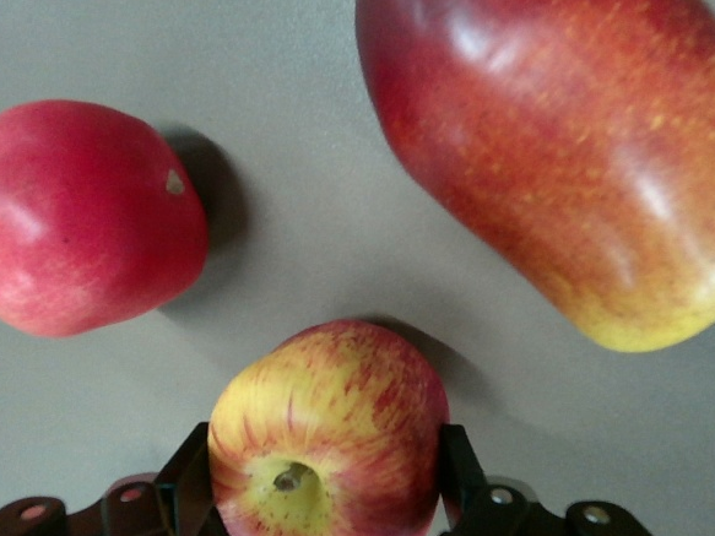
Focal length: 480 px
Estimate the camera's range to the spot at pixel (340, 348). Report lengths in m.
0.132 m.

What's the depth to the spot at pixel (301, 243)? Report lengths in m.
0.175 m.

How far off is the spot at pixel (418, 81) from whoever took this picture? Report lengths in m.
0.100 m.

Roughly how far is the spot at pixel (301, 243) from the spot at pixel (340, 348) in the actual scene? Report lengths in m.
0.056 m.

